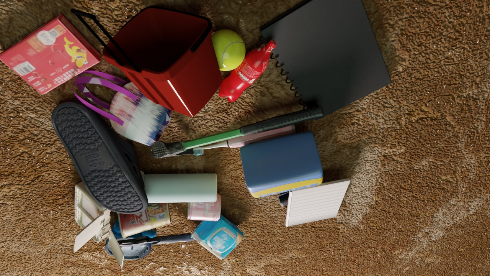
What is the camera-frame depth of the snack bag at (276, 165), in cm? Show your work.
Opposite edges: (243, 173), (319, 156)
Physical size across the line of sight ≈ 17.2 cm
Size in pixels = sqrt((319 - 243)^2 + (173 - 156)^2) = 78 px
Focal length ≈ 350 px
Distance = focal length * physical size / size in pixels = 350 * 17.2 / 78 = 77.2 cm
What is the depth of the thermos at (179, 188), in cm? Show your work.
Opposite edges: (144, 188), (217, 188)
Physical size across the line of sight ≈ 16.5 cm
Size in pixels = 217 - 144 = 73 px
Distance = focal length * physical size / size in pixels = 350 * 16.5 / 73 = 79.1 cm
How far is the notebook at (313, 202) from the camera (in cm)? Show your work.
Opposite edges: (285, 226), (349, 179)
Physical size across the line of sight ≈ 20.0 cm
Size in pixels = sqrt((349 - 285)^2 + (226 - 179)^2) = 79 px
Distance = focal length * physical size / size in pixels = 350 * 20.0 / 79 = 88.6 cm
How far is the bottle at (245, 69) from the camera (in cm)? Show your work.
Opposite edges: (274, 41), (224, 97)
Physical size across the line of sight ≈ 13.0 cm
Size in pixels = sqrt((274 - 224)^2 + (97 - 41)^2) = 75 px
Distance = focal length * physical size / size in pixels = 350 * 13.0 / 75 = 60.7 cm
